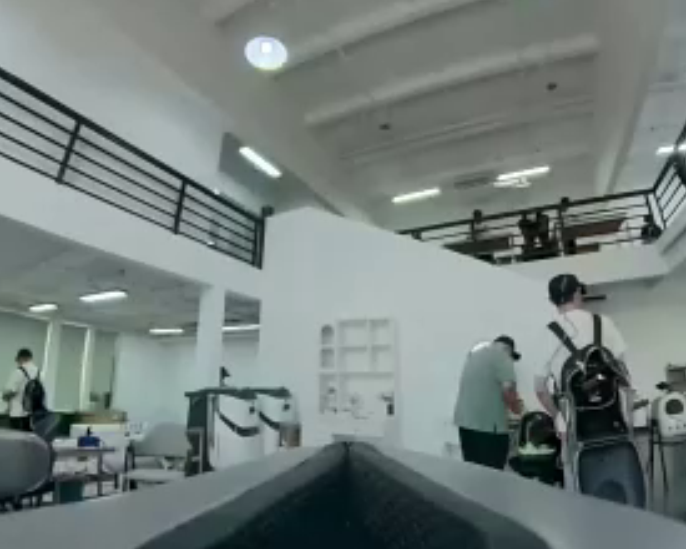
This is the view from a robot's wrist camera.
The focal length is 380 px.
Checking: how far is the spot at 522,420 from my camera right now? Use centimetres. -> 266.7 cm, roughly.
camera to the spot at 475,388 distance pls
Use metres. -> About 2.898 m.
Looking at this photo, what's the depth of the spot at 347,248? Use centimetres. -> The camera is 454.4 cm from the spot at 347,248.
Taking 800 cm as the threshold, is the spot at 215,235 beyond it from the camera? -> nope
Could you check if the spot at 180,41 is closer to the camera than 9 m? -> yep
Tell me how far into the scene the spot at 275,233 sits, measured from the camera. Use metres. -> About 5.070 m from the camera.
